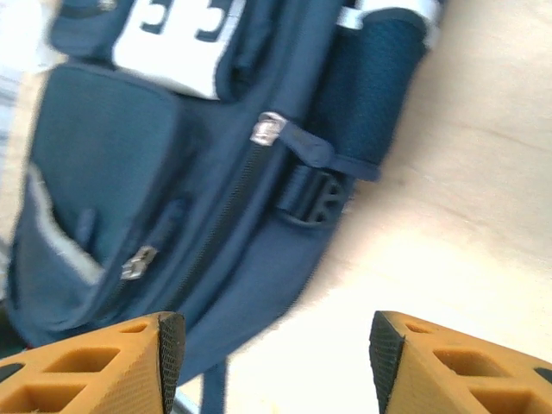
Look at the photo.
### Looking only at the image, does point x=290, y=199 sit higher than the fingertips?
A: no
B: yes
B

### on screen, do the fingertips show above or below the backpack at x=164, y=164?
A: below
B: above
A

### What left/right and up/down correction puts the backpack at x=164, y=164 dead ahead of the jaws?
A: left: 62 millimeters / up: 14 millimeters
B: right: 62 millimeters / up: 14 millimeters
A

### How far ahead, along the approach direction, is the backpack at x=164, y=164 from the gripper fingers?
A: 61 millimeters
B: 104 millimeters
B

